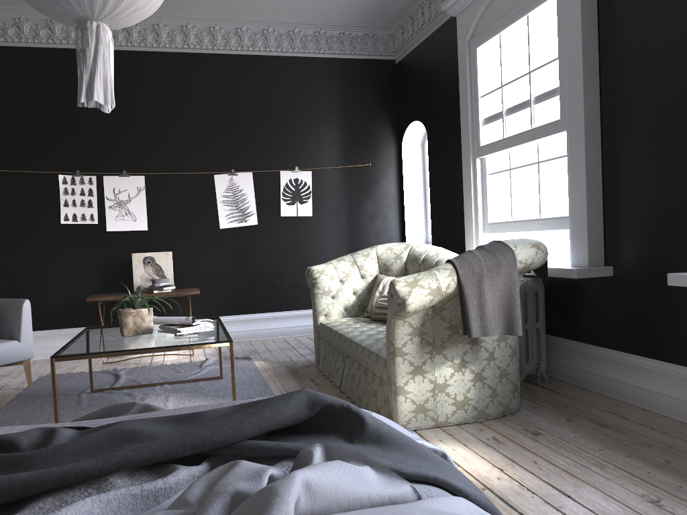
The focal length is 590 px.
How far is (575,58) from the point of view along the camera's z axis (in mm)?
4136

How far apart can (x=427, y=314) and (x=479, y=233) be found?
2.33m

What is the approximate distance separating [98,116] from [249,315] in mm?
2924

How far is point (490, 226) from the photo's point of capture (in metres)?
5.57

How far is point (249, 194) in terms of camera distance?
736 centimetres

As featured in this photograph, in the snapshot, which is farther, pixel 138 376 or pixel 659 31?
pixel 138 376

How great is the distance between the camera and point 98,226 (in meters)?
6.92

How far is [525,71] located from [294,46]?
3504 millimetres

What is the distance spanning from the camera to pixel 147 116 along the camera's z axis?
23.0 ft

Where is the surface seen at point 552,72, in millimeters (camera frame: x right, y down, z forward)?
(1577, -1485, 4489)

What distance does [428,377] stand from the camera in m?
3.62

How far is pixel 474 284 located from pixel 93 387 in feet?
11.1

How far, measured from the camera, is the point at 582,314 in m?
4.45

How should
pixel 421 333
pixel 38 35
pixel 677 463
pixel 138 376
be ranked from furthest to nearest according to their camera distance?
pixel 38 35 > pixel 138 376 > pixel 421 333 > pixel 677 463

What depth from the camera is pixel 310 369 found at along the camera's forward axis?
5.55 m

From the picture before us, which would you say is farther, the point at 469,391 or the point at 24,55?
the point at 24,55

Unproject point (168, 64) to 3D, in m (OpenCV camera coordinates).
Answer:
(-2.08, -2.44, 7.06)

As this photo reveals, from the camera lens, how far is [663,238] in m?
3.66

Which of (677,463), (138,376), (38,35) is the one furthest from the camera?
(38,35)

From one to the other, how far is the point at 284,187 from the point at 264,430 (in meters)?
6.28

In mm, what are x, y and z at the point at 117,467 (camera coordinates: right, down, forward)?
(-463, 407, 1220)

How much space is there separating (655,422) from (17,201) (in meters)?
6.57

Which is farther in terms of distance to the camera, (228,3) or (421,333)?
(228,3)
